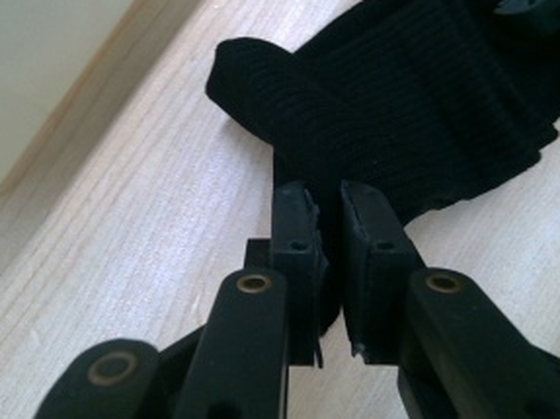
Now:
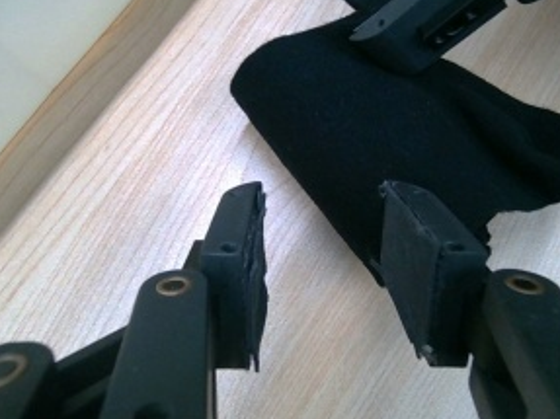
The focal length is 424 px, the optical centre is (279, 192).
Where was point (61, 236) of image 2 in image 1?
[157, 143]
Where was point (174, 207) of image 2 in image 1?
hidden
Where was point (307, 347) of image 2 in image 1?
hidden
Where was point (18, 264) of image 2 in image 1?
[118, 169]
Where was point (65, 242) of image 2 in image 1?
[161, 148]
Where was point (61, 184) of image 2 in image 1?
[151, 93]
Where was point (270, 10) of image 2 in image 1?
out of view
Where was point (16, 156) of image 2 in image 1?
[102, 67]
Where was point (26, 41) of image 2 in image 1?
out of view
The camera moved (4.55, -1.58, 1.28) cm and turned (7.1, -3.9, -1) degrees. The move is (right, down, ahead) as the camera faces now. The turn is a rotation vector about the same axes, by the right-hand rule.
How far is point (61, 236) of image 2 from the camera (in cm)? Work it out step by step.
Match in image 1: (157, 143)
Lens distortion: small
With the camera's turn undone = (157, 143) rotated by (-7.1, 3.9, 1) degrees = (189, 194)
Parallax in x = 189 - 61 = 128 px
Pixels from centre = 189 - 279 = -90 px
Depth = (focal length * move right - pixels from centre * move ahead) / parallax = (424 * 4.55 - (-90) * 1.28) / 128 = (1929.2 - (-115.2)) / 128 = 2044.4 / 128 = 16.0 cm
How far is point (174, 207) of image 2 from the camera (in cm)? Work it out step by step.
Match in image 1: hidden, so can't triangulate
Depth by eye: about 15.9 cm
